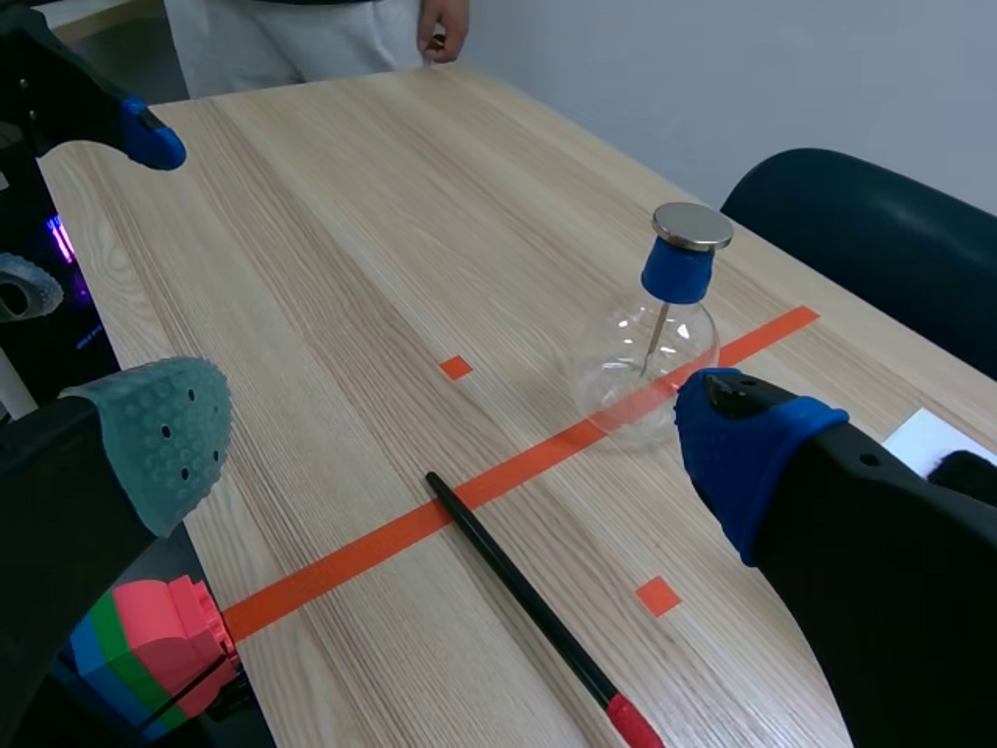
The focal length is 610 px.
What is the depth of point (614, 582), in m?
0.355
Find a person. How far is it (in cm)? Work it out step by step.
Pixel: (298, 31)
Opposite edges: (176, 49), (461, 49)
Apparent size = 461 - 176 = 285 px
Real size ~ 43.8 cm
Distance from the camera = focal length * real size / apparent size = 610 * 43.8 / 285 = 93.7 cm
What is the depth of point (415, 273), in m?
0.544
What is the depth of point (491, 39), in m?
1.002
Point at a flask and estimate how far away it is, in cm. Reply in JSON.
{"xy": [653, 337], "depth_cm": 38.0}
